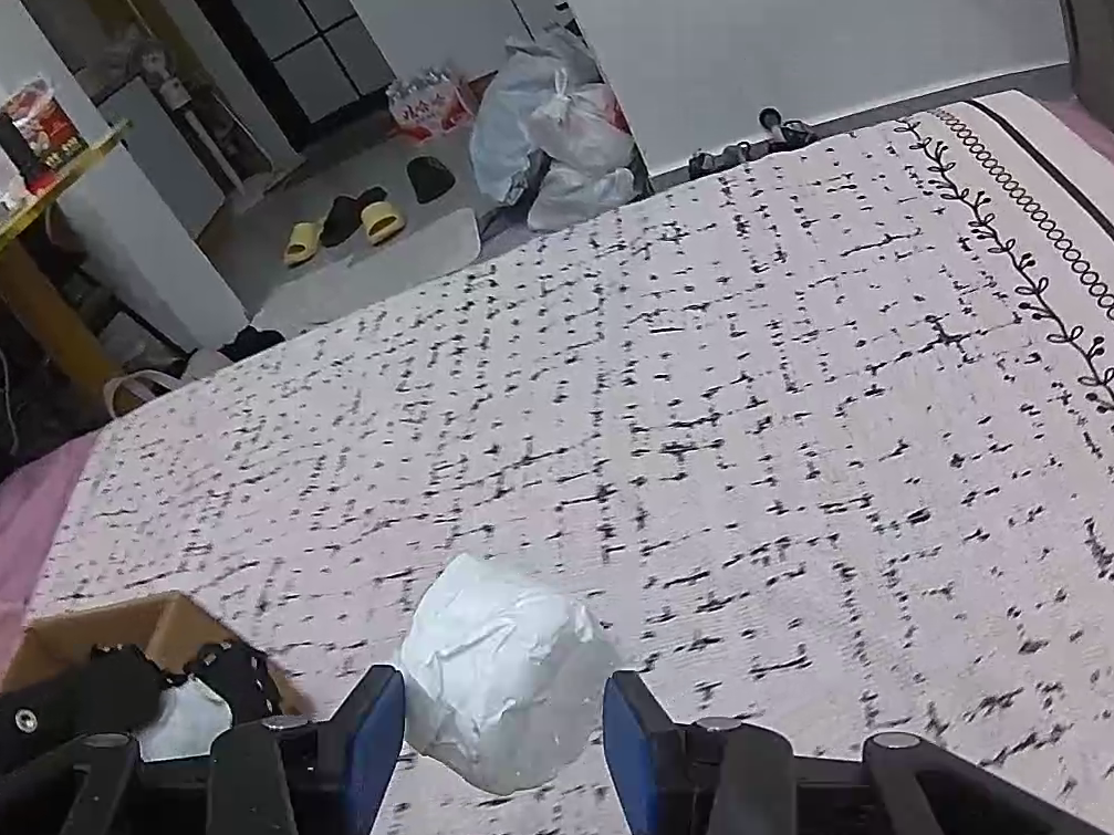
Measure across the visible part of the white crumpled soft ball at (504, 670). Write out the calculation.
Physical size ≈ 3.6 cm
Opposite edges: (457, 774), (544, 584)
Size in the image = √((544 - 457)² + (774 - 584)²) = 209 px
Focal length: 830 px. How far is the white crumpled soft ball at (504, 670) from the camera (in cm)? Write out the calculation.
Depth = focal length × physical size / size in the image = 830 × 3.6 / 209 = 14.3 cm
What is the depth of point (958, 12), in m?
1.16
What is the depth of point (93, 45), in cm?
264.0
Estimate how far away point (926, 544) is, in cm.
30.6
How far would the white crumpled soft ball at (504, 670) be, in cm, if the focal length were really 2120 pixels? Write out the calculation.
Depth = focal length × physical size / size in the image = 2120 × 3.6 / 209 = 36.5 cm
